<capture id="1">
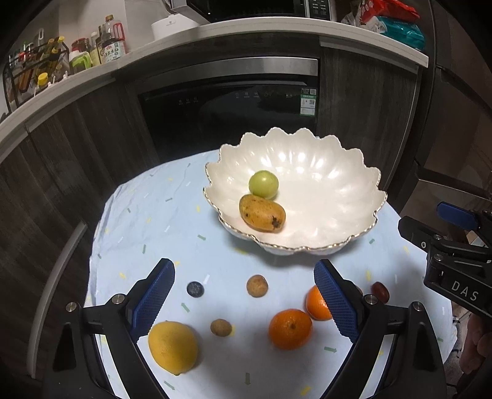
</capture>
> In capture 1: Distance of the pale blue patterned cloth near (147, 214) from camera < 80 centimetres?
yes
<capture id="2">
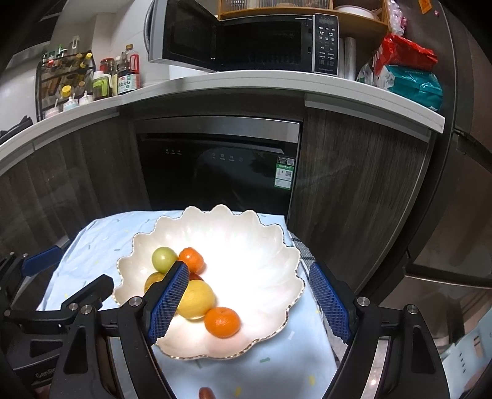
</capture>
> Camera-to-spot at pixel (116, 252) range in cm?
33.4
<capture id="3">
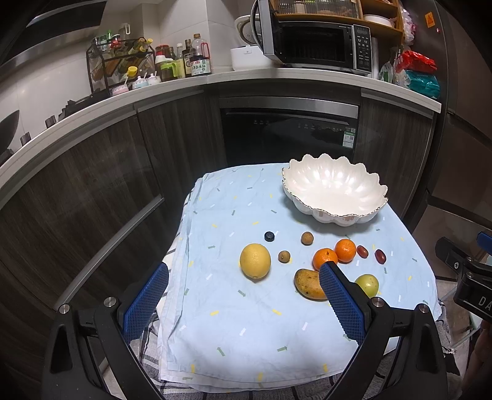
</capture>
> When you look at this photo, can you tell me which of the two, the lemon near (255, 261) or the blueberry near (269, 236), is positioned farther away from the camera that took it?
blueberry
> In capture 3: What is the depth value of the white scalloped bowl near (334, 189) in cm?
49.8
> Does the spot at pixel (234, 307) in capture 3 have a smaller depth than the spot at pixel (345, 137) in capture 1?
yes
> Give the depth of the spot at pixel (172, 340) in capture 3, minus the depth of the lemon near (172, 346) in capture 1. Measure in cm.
9.3
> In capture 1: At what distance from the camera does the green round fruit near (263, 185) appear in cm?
28.6
